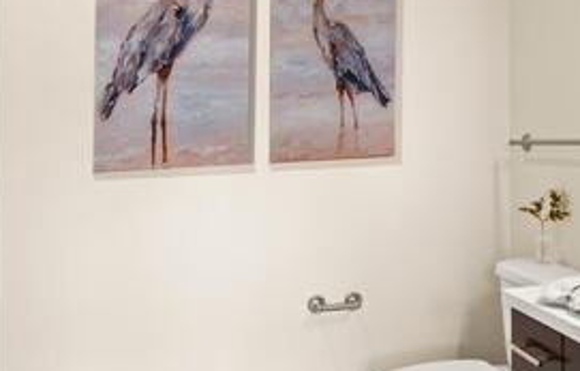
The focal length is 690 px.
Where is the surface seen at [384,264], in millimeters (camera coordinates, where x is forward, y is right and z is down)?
(2599, 358, 295)

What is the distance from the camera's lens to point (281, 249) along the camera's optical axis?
2535 mm

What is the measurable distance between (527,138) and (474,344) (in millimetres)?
845

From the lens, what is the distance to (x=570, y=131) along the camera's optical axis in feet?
7.15

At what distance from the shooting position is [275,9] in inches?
96.3

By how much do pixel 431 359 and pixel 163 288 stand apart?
101 centimetres

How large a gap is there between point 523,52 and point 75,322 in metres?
1.79

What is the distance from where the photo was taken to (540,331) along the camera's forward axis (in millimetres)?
1435

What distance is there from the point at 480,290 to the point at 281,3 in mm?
1320

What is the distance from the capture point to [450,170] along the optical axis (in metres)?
2.62

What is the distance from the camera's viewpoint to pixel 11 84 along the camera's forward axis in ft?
7.76

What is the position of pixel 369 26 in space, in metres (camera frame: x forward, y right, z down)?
(2.50, 0.29, -0.58)

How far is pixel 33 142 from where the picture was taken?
2.39 metres

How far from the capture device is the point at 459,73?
2.61 m

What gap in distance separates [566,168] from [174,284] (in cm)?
137

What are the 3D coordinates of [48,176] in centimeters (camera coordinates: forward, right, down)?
(240, -72, -3)

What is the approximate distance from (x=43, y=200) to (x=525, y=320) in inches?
61.9

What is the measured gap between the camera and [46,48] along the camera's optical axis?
2.37 metres
